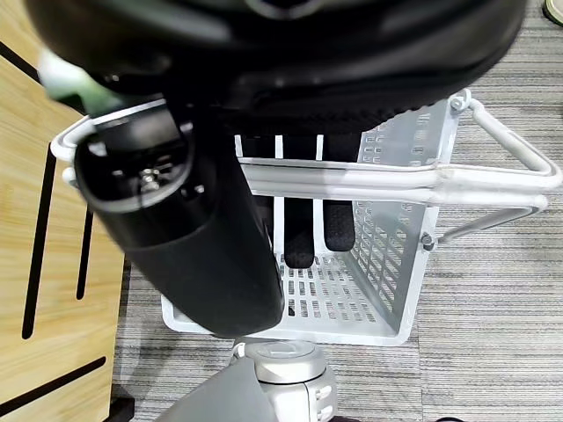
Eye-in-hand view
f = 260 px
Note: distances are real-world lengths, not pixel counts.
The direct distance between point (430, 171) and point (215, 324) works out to 99 mm.
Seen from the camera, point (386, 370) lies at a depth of 587 mm.
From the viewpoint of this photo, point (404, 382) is 578 mm away.
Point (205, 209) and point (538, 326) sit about 807 mm from each other.
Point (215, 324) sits 86 mm from the camera.
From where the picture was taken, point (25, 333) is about 350 mm away.
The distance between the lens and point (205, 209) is 55 mm.
